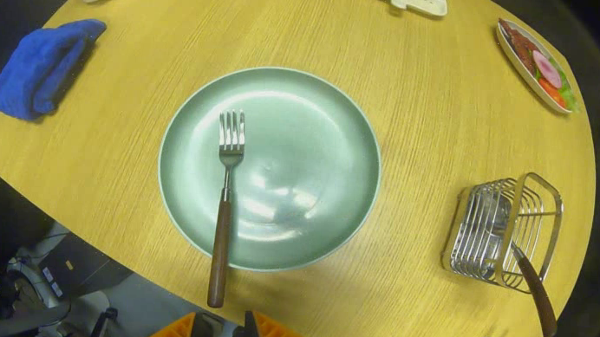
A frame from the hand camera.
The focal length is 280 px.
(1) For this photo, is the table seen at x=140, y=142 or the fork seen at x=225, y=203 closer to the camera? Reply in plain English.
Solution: The fork is closer.
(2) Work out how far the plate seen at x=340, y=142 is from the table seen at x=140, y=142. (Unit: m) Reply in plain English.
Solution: ~0.222 metres
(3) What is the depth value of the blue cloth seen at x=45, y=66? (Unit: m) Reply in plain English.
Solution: Around 0.245 metres.
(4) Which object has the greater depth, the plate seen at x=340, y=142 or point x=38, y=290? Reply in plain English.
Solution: Probably point x=38, y=290.
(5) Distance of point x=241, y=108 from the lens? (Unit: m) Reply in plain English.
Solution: Point x=241, y=108 sits about 0.295 metres away.
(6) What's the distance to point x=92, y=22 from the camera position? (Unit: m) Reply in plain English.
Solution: 0.316 metres, roughly.
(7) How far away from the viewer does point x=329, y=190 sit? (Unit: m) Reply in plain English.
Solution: About 0.278 metres from the camera.
